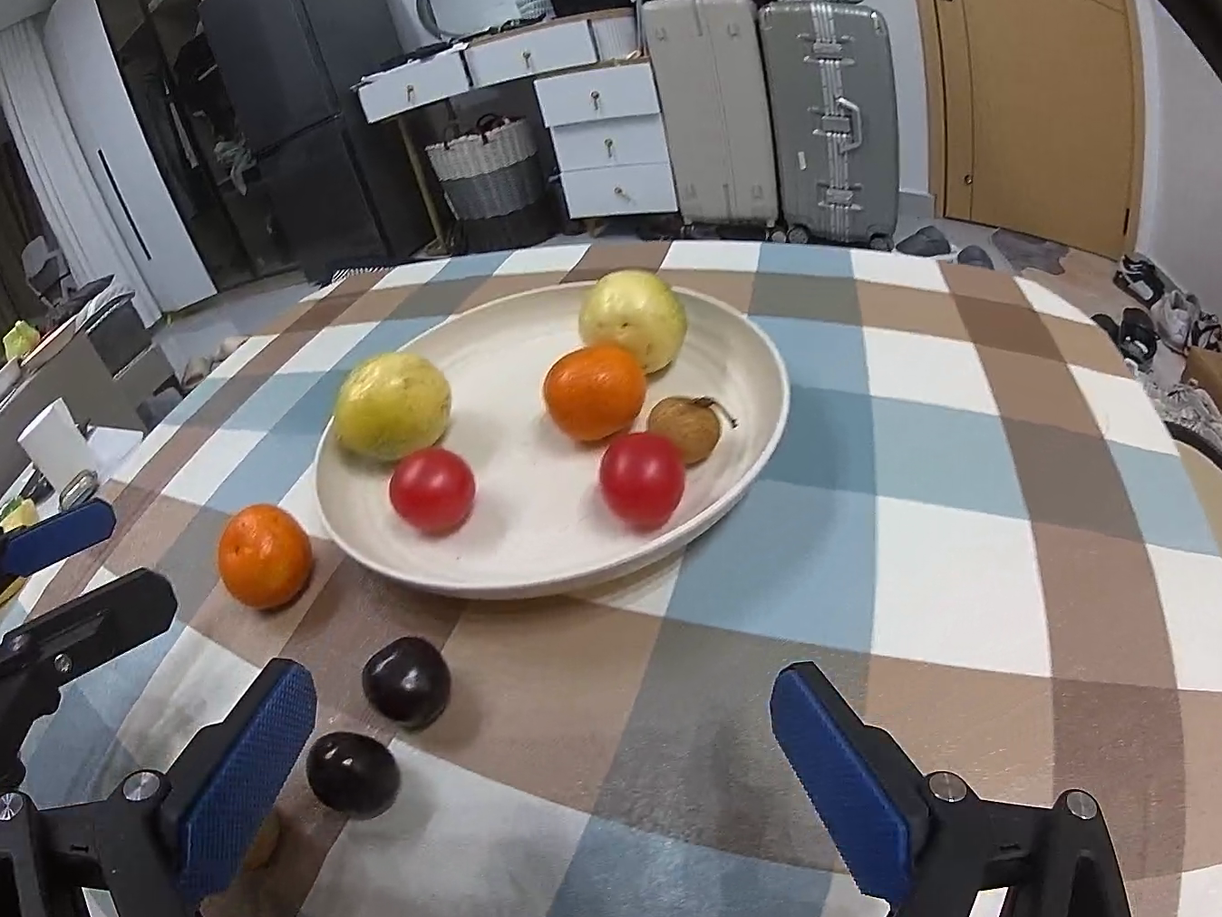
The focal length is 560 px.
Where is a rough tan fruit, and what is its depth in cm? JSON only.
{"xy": [690, 422], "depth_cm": 20.4}
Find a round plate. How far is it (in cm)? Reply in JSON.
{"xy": [539, 531], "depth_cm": 21.4}
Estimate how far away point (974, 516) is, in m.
0.167
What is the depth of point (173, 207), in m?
2.588
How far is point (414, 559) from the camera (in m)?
0.216
